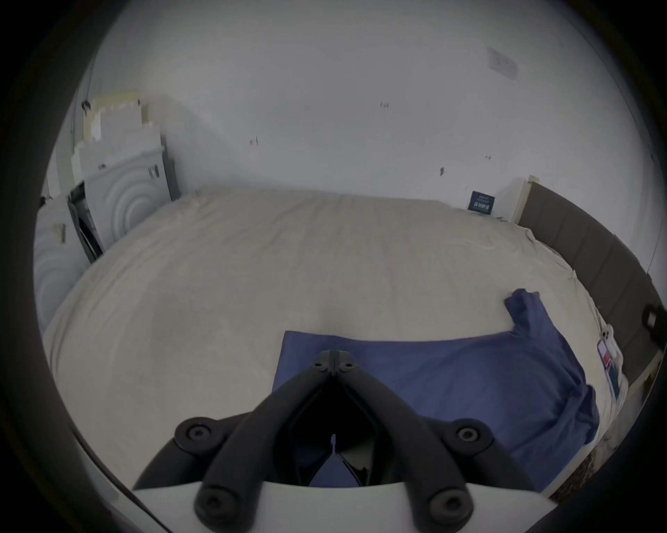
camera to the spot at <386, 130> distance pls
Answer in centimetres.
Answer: 76.8 centimetres.
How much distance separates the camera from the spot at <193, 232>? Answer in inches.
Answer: 20.4 inches.
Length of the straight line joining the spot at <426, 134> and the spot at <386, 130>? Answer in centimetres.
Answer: 20.2 centimetres.
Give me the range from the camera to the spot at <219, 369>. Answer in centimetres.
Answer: 22.4 centimetres.
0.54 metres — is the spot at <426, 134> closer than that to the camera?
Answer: No.
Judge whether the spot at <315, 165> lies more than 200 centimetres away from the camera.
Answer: No.
